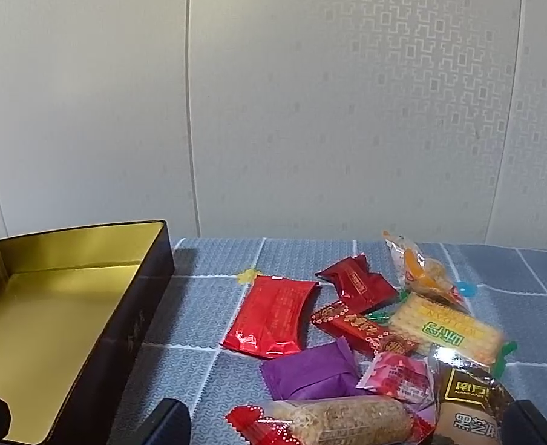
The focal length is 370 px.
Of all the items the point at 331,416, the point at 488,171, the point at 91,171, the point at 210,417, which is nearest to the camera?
the point at 331,416

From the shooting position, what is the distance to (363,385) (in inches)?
7.92

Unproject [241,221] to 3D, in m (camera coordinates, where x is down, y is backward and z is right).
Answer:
(-0.001, -0.494, -0.043)

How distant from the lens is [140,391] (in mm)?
235

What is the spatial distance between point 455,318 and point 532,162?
287 mm

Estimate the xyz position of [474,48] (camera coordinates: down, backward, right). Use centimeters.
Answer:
(-22.1, -36.2, 22.2)

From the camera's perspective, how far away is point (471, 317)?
0.26 m

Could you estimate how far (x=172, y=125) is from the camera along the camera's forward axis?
0.46m

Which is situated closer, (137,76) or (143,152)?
(137,76)

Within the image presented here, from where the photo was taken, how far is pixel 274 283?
334 mm

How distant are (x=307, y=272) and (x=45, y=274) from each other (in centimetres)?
33.0

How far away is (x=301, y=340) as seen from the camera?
0.28 meters

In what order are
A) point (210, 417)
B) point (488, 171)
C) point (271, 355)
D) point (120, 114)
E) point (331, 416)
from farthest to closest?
point (120, 114) → point (488, 171) → point (271, 355) → point (210, 417) → point (331, 416)

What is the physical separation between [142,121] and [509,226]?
511 millimetres

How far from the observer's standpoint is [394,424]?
0.550 ft

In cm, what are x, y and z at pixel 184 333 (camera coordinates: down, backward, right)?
(8.8, -29.0, -7.6)

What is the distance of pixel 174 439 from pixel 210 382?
16.0 cm

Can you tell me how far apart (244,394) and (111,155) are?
1.275 ft

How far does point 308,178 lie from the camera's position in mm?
459

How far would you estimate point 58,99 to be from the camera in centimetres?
45.9

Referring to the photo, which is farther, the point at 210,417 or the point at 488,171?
the point at 488,171

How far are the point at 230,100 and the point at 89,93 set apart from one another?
0.21 metres

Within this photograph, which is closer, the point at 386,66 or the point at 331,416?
the point at 331,416
